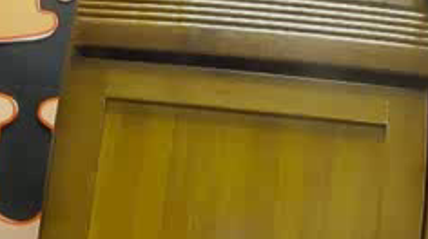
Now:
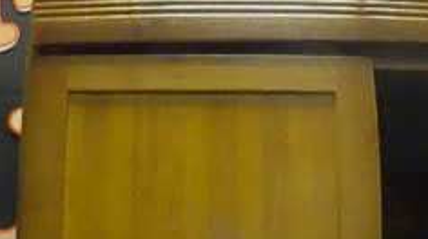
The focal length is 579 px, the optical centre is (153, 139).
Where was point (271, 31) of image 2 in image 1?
[326, 53]
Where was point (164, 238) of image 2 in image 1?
out of view
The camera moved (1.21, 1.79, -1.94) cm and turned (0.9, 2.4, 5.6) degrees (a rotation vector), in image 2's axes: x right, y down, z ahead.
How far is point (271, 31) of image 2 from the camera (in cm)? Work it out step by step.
Match in image 1: (326, 53)
Lens distortion: too large to triangulate
Depth ~ 43.9 cm
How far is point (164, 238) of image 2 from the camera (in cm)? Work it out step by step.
Match in image 1: out of view, so can't triangulate
Depth ~ 42.5 cm
